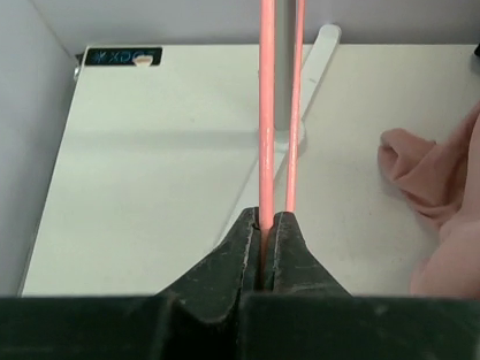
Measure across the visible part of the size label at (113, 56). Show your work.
True span ≈ 11.2 cm
Opposite edges: (85, 57), (161, 56)
Span in the image = √((161 - 85)² + (57 - 56)²) = 76 px
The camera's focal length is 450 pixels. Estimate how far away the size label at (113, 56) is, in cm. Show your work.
Distance from the camera = focal length · true span / span in the image = 450 · 11.2 / 76 = 66.3 cm
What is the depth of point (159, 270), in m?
0.515
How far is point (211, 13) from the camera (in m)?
0.613
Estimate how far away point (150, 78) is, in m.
0.634
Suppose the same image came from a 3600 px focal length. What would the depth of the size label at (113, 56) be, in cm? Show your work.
Distance from the camera = focal length · true span / span in the image = 3600 · 11.2 / 76 = 530.5 cm
